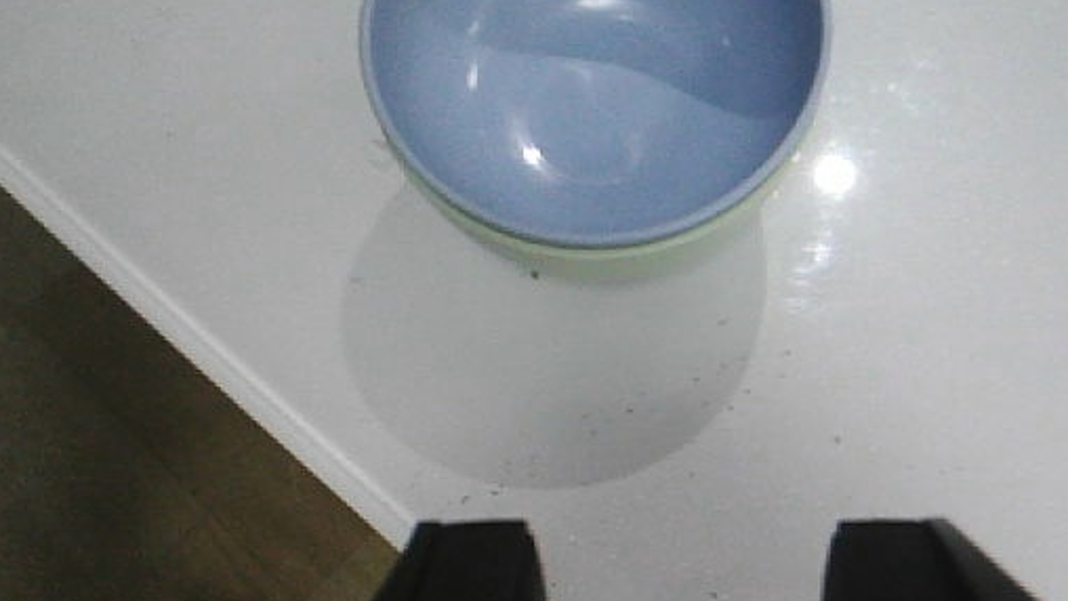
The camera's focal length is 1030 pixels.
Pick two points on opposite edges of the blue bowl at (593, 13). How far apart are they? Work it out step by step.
Physical size ~ 13.2 cm
Edge pixels: (362, 44), (823, 44)
Size in the image = 823 - 362 = 461 px
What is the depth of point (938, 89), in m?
0.38
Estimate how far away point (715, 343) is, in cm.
33.8
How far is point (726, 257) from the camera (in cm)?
35.1
